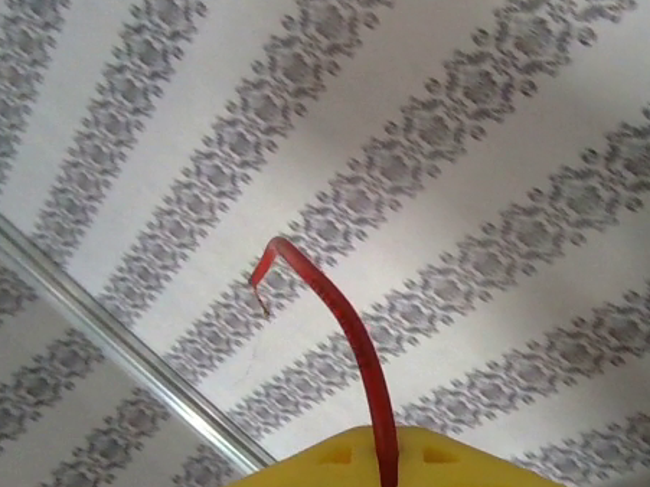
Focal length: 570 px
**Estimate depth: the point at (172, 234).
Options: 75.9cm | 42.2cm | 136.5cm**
75.9cm

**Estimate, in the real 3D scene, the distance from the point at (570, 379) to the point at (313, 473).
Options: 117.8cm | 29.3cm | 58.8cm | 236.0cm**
58.8cm

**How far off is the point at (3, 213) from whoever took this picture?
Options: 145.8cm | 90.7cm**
90.7cm

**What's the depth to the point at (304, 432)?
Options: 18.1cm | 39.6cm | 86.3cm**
86.3cm

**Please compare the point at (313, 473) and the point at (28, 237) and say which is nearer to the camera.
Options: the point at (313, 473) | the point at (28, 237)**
the point at (313, 473)

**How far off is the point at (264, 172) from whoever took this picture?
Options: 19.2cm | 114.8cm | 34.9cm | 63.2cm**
63.2cm

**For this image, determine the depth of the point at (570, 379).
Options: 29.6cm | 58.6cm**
58.6cm

